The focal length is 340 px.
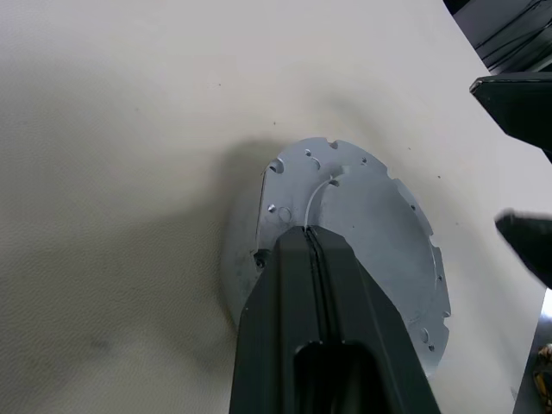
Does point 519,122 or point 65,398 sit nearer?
point 65,398

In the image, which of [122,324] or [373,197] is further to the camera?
[373,197]

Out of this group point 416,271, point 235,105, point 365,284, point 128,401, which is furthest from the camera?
point 235,105

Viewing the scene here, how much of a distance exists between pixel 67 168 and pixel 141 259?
0.120 ft

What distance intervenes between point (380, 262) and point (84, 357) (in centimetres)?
9.4

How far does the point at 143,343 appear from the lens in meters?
0.098

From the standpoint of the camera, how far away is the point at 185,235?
118 mm

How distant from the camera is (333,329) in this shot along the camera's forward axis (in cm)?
6.0

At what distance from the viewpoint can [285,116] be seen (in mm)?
178

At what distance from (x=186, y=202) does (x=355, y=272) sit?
0.243 feet

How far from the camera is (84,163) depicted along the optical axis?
108 millimetres

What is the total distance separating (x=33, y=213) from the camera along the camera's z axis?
9.5 centimetres

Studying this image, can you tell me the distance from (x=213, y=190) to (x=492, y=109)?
121 mm

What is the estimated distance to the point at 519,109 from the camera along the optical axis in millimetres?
136

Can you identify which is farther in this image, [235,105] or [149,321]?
[235,105]

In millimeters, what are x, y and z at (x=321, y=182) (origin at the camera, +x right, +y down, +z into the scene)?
(16, -10, 120)

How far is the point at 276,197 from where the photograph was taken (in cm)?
10.7

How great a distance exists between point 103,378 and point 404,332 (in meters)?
0.078

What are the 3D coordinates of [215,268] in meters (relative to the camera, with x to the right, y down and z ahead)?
(-0.022, 0.021, 0.120)

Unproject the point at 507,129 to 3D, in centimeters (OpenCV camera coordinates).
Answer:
(10.0, -3.4, 14.3)

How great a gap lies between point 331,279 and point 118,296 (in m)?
0.067

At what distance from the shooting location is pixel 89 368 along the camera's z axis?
0.291ft

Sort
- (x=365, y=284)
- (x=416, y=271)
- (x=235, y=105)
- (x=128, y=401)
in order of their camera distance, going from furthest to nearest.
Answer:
(x=235, y=105), (x=416, y=271), (x=128, y=401), (x=365, y=284)
